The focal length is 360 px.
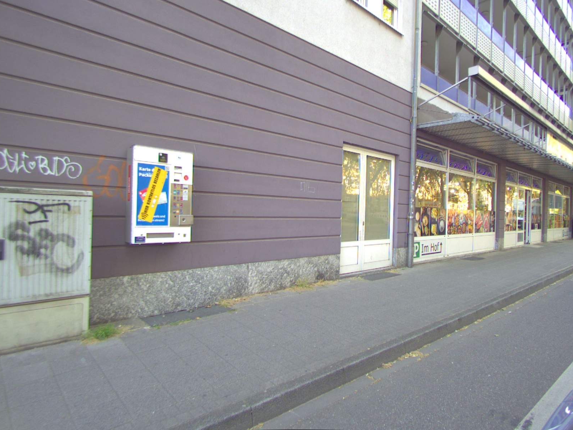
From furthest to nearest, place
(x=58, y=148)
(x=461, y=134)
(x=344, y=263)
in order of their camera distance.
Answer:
(x=461, y=134) > (x=344, y=263) > (x=58, y=148)

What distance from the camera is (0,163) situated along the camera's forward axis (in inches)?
132

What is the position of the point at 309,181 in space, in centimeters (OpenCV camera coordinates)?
(40, -54, 595)

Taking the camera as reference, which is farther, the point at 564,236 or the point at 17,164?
the point at 564,236

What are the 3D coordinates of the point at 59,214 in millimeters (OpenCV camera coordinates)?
(-2082, -1, 3365)

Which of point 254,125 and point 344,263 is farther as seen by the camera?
point 344,263

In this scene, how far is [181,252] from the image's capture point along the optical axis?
4.49 metres

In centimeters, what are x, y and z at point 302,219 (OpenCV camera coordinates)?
(27, 6, 585)

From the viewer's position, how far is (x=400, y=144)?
306 inches

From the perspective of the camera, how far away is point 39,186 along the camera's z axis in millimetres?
3372

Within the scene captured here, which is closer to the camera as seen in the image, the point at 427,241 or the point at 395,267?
the point at 395,267

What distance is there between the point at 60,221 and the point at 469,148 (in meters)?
10.4

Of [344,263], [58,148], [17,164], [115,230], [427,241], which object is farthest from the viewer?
[427,241]

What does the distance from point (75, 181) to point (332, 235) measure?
13.3 ft

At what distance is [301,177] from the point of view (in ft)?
19.1

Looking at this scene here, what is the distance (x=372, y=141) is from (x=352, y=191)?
1087 millimetres

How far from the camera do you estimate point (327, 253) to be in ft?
20.5

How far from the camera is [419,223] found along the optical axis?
28.4 feet

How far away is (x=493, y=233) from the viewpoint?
1202 centimetres

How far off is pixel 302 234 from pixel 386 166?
2991 millimetres

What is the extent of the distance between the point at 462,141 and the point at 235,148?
7619 millimetres

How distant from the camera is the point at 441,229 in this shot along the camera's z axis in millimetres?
9410

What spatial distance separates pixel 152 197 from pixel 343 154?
11.9 feet
